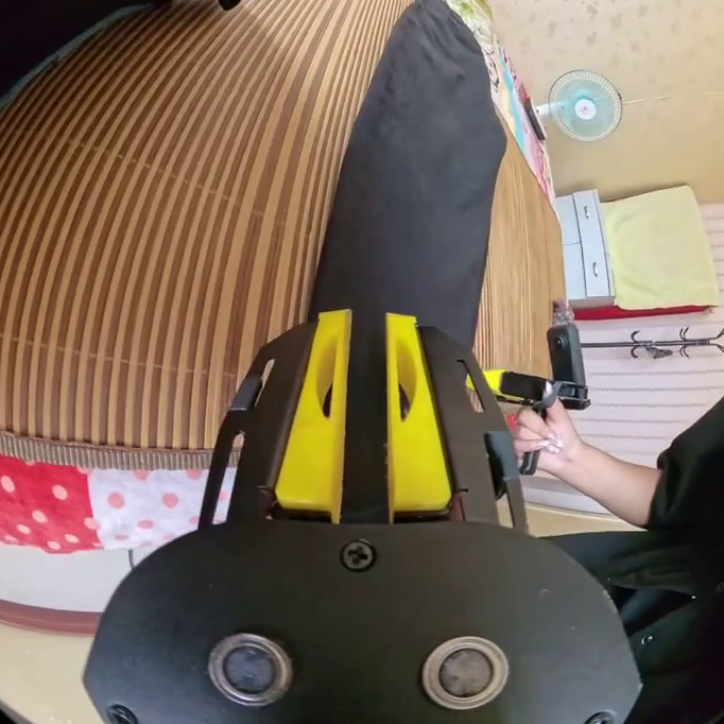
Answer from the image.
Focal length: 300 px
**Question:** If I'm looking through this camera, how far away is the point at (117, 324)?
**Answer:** About 14.9 centimeters

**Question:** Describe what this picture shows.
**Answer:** A black gripper with yellow fingers points at a dark piece of fabric lying on a striped mat, while a person on the right holds another device in a room with furniture and a fan.

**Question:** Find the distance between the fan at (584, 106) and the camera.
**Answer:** About 90.5 centimeters

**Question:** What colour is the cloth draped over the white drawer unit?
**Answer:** The cloth is pale yellow.

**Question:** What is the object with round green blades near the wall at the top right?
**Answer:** An electric fan

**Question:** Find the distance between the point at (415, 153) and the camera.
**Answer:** About 36.2 centimeters

